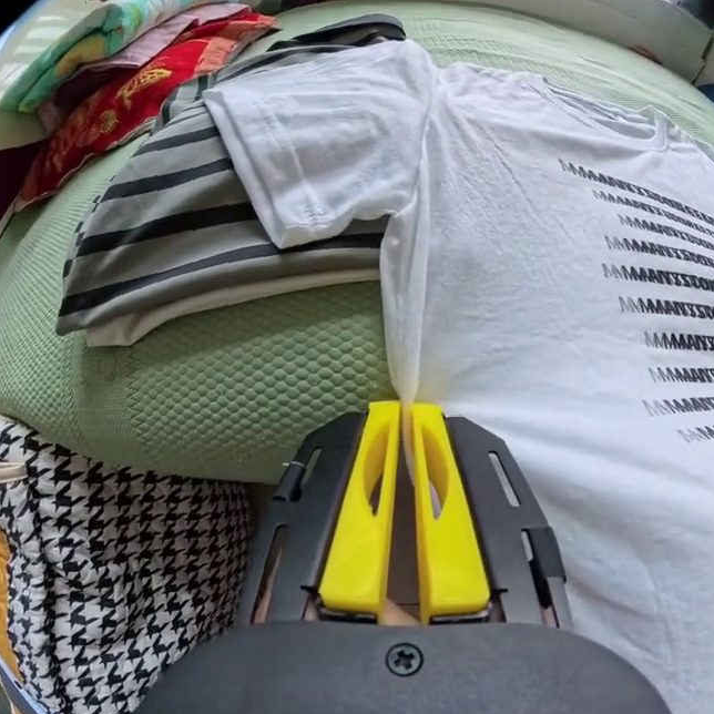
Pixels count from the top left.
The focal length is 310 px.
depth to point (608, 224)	20.7 cm
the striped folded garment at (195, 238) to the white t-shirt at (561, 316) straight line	25.8 cm
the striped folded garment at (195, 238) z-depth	20.1 cm
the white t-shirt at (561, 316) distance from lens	18.8 cm
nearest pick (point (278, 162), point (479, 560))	point (479, 560)
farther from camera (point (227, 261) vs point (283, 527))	point (227, 261)
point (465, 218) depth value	19.9 cm
